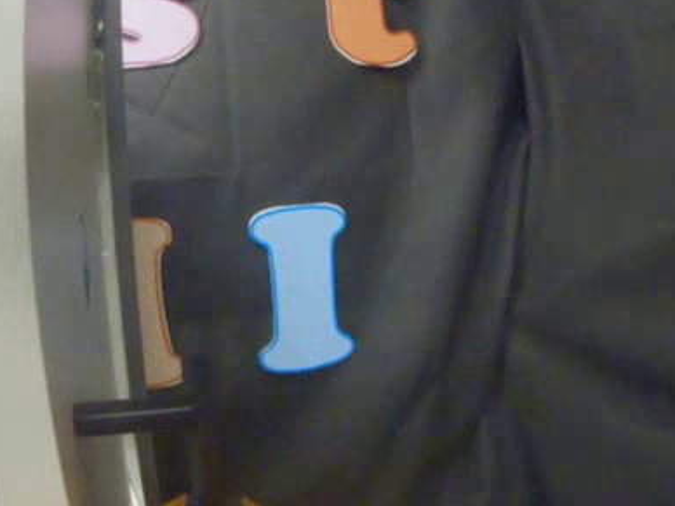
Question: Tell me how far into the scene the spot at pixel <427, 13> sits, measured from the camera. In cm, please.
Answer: About 94.3 cm

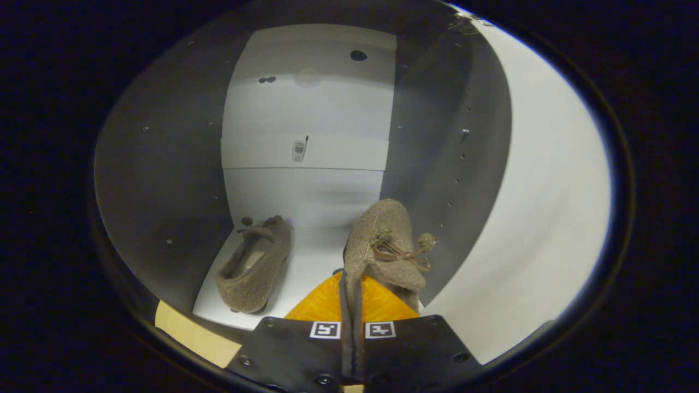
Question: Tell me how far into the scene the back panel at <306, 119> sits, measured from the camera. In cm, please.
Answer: About 30.1 cm

